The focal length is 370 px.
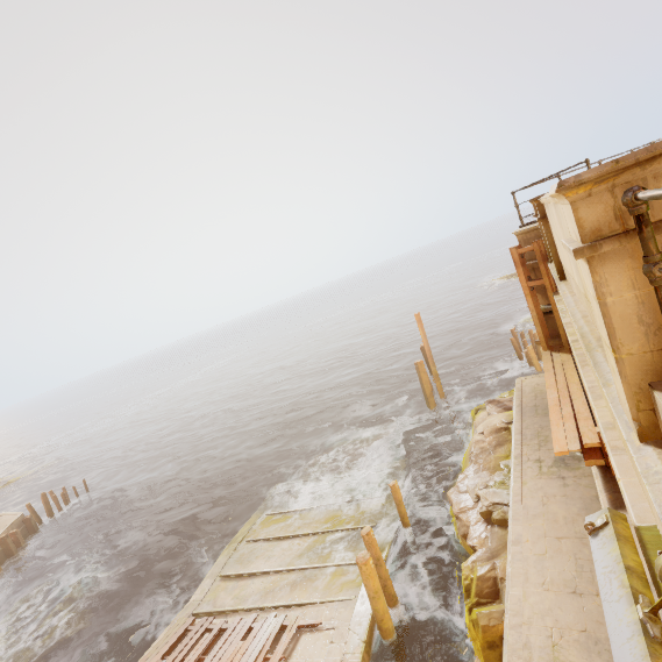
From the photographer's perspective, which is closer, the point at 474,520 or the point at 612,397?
the point at 612,397

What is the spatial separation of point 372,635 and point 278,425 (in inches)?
862

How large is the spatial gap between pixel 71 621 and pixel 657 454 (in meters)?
20.9

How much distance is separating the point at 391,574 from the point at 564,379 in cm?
782

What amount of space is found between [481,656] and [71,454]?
59636 mm

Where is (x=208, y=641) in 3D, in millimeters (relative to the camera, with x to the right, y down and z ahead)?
(-3362, 8590, 10529)

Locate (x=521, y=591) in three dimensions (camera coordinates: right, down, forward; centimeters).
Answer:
(304, 414, 590)

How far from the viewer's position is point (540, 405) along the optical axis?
10.9 meters

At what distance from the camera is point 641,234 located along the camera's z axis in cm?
170

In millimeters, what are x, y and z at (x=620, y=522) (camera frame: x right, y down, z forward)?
(1972, 1307, 2500)

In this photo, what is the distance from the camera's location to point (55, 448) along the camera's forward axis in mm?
62083

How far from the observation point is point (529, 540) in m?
6.73

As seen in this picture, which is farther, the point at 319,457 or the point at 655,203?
the point at 319,457

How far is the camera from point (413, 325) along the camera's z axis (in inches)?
1910

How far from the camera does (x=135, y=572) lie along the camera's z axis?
17453mm

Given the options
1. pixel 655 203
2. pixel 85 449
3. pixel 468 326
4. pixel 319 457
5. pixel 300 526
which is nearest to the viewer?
pixel 655 203

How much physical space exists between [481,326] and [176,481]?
2936 centimetres

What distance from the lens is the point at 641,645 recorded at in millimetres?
1824

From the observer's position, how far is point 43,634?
1507 cm

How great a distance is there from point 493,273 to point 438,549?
199 ft

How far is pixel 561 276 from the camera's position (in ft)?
21.3

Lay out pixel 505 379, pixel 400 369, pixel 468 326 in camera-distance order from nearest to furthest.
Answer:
pixel 505 379, pixel 400 369, pixel 468 326

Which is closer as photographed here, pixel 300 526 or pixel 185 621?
pixel 185 621
